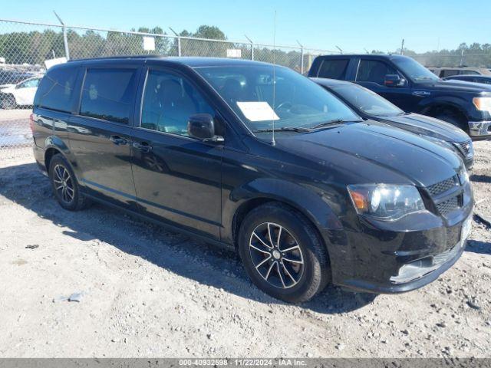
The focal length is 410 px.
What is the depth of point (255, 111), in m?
3.467
